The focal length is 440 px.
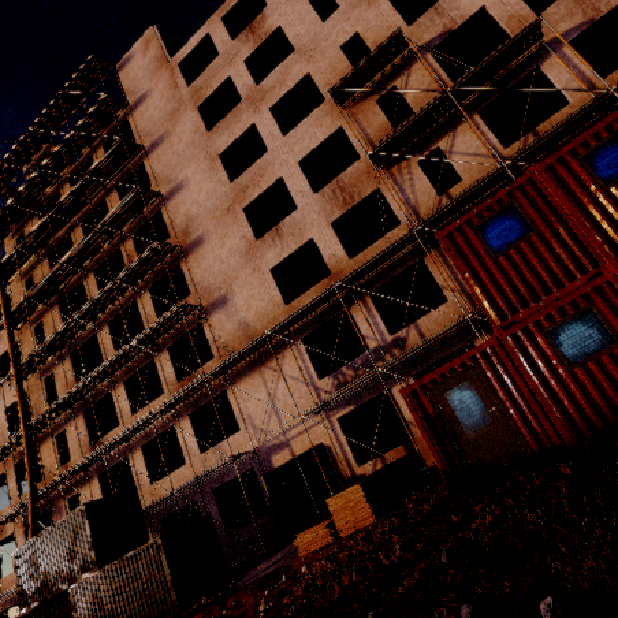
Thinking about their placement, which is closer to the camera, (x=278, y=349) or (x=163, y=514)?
(x=278, y=349)

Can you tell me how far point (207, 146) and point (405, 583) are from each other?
24697mm

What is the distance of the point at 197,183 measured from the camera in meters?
25.7

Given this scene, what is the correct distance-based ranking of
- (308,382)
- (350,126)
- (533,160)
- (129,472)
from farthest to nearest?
(129,472) > (308,382) > (350,126) > (533,160)

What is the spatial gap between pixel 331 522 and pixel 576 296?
900 centimetres

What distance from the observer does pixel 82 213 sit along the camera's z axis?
3141 centimetres

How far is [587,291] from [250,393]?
17.0 metres

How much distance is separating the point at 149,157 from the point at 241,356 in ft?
50.2

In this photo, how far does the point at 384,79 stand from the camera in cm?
1972

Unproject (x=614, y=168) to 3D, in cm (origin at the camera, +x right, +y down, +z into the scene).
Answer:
(599, -275, 789)

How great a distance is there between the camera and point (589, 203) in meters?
8.07

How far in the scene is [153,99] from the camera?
94.0ft

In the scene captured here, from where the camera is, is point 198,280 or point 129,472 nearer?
point 198,280

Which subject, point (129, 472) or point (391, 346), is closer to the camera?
point (391, 346)

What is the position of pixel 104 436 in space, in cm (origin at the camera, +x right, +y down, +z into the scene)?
(-1194, 744, 2770)

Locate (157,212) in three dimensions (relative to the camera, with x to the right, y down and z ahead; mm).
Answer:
(-9170, -6011, 27458)

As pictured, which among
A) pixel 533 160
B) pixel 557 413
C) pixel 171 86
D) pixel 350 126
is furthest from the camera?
pixel 171 86

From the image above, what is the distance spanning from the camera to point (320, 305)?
19845 millimetres

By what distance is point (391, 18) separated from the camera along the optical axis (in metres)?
19.8

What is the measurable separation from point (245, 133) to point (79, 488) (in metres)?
23.2

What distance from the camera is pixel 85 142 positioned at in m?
31.2

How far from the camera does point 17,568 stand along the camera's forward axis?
2201 cm

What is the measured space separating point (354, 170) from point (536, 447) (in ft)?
49.9
